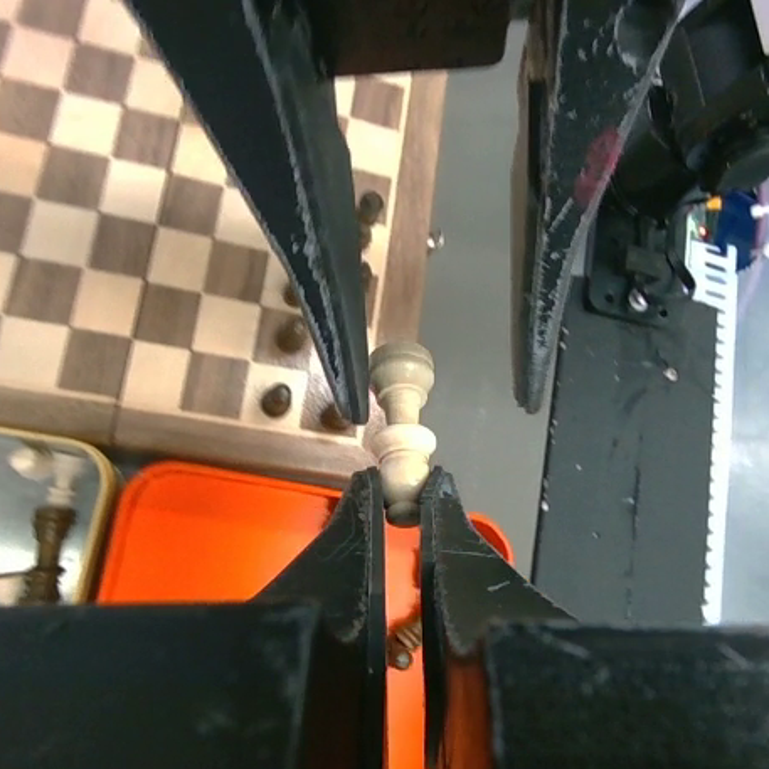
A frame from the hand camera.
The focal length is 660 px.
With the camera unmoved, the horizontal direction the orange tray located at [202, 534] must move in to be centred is right.
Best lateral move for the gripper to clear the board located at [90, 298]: right.
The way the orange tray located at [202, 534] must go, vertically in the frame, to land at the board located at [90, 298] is up.
